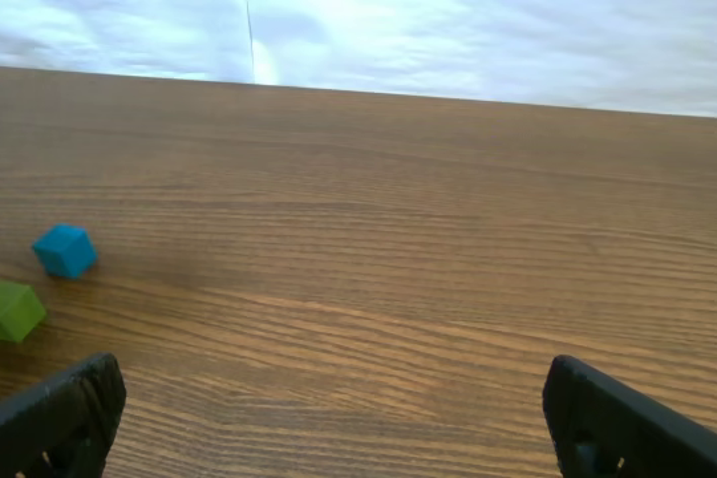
Operator: Is the green cube at (15,312) positioned to the left or right of the gripper in this frame?
Robot: left
Operator: what sideways move puts the gripper in line with the blue cube at (64,250) (cm)? No need to be exact.
Robot: left 19
Operator: How far in front of the tool tip does the blue cube at (64,250) sit along the gripper's pointing direction, ignoring sideways offset (cm)? No need to be exact. Just the number.
Robot: 19
